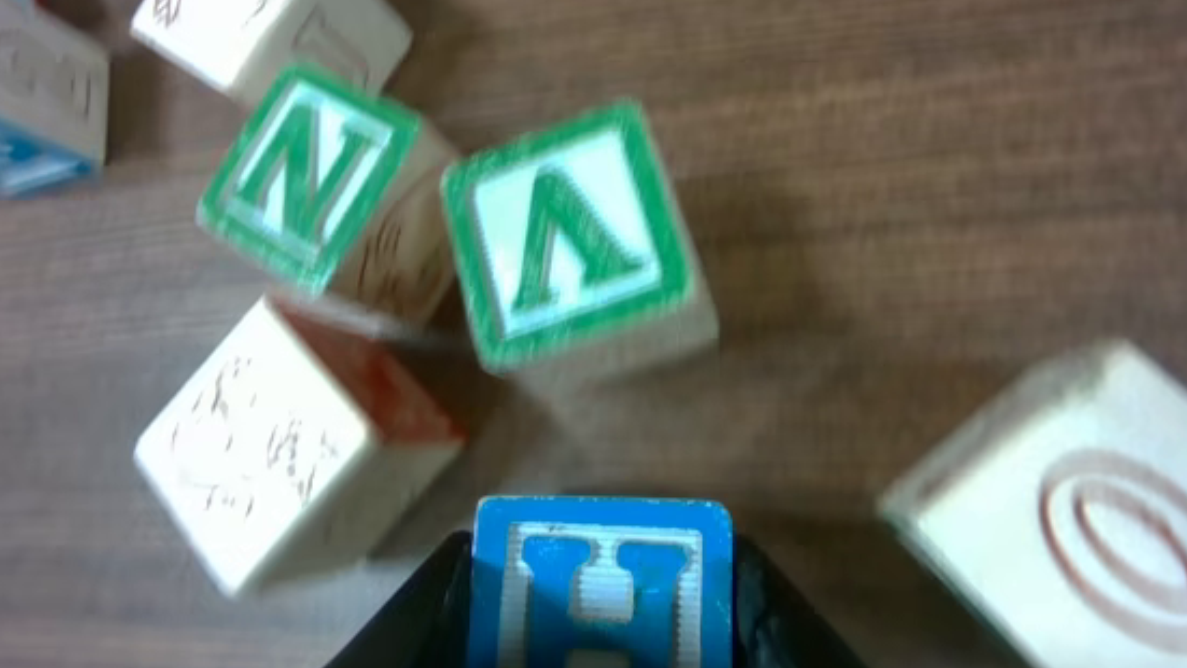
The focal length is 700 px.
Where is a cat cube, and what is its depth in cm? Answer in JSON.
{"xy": [11, 67], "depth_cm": 14.1}
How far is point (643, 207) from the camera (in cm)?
9.0
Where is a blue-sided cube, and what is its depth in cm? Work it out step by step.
Position in the image: (599, 610)
Endpoints: (472, 599), (731, 599)
Size in pixels = 731 - 472 = 259 px
Actual size ~ 3.0 cm
Distance = focal length * actual size / size in pixels = 700 * 3.0 / 259 = 8.1 cm
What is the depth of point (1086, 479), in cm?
7.1
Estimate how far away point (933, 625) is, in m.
0.098
